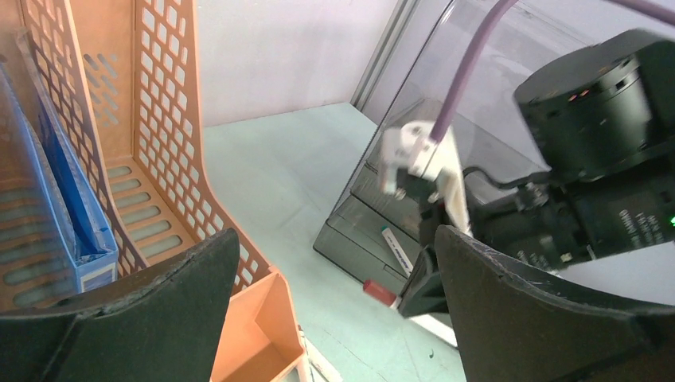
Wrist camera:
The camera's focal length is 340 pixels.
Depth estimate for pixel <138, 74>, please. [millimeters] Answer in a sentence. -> Relative to the camera, pixel <138, 74> sits at a depth of 342 millimeters.
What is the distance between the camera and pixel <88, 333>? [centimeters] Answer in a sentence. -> The distance between the lens and pixel <88, 333> is 6.1 centimeters.
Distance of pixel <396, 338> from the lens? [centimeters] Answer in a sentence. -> The camera is separated from pixel <396, 338> by 39.3 centimeters.
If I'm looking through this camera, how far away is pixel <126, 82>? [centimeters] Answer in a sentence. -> Pixel <126, 82> lies at roughly 35.0 centimeters from the camera.
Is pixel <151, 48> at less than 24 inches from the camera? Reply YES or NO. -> YES
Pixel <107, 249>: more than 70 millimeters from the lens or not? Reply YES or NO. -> YES
